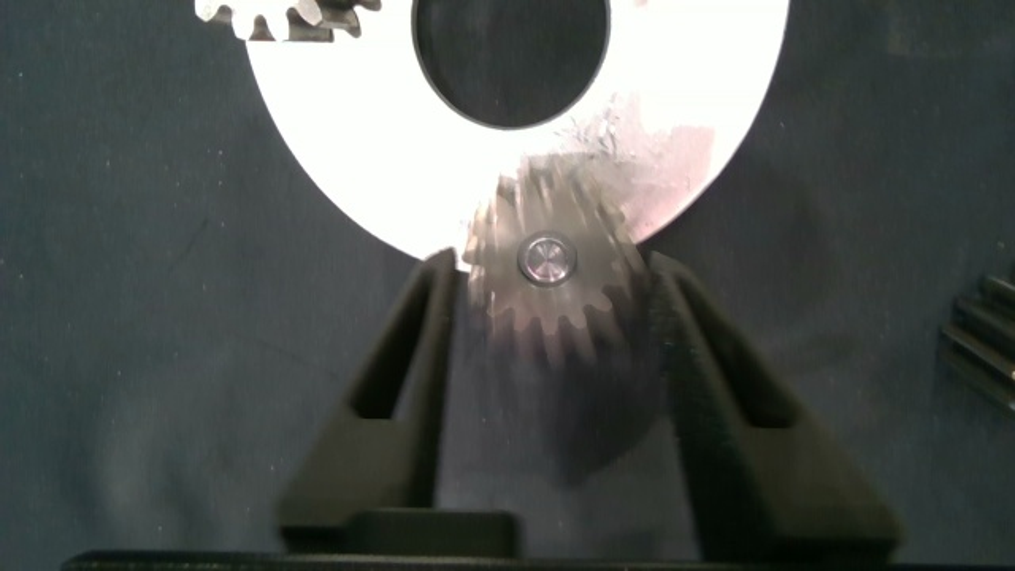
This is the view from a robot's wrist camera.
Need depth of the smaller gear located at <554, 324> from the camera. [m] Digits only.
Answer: 0.115
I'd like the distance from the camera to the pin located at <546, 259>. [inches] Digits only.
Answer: 4.4
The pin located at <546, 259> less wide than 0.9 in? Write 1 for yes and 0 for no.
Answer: 1
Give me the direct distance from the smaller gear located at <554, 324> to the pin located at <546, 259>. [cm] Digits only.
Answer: 1.5
